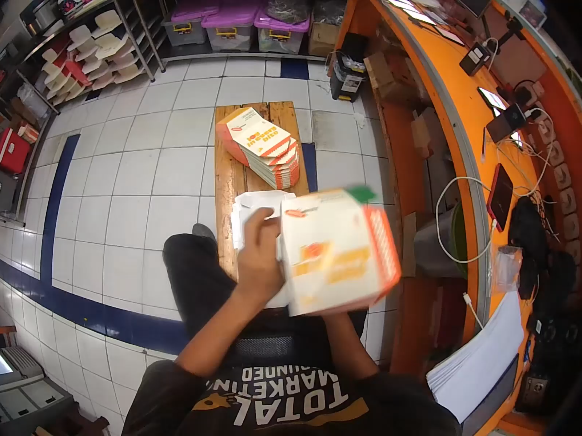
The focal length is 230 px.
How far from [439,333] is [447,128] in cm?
82.2

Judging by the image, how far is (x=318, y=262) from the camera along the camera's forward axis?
257 millimetres

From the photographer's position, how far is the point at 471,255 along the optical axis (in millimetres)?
330

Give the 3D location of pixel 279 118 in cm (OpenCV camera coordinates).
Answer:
(-3.7, -35.1, 74.0)

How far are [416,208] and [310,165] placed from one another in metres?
0.599

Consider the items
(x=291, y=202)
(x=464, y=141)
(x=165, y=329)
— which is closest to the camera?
(x=291, y=202)

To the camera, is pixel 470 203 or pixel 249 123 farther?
pixel 249 123

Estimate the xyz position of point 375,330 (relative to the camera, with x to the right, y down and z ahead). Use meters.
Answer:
(0.468, 0.605, 1.046)

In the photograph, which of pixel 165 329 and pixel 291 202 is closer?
pixel 291 202

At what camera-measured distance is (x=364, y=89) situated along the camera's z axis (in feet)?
4.489

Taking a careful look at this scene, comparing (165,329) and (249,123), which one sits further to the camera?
(165,329)

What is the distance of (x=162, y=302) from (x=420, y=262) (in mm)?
1177

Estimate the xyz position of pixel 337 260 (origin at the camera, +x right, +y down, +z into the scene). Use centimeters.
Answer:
(5.4, 4.9, 25.4)

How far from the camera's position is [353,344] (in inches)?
13.11

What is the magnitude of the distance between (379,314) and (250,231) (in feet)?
3.473

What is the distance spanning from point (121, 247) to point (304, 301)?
1.171 m

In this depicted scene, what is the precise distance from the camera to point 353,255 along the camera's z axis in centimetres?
25.3

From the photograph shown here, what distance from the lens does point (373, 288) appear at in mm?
246

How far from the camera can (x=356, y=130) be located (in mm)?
1259

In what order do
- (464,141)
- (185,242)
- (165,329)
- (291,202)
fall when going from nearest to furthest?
1. (291,202)
2. (464,141)
3. (185,242)
4. (165,329)

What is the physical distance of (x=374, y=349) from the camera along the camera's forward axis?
1.039 meters

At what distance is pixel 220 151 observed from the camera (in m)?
0.682

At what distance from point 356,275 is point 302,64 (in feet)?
5.282
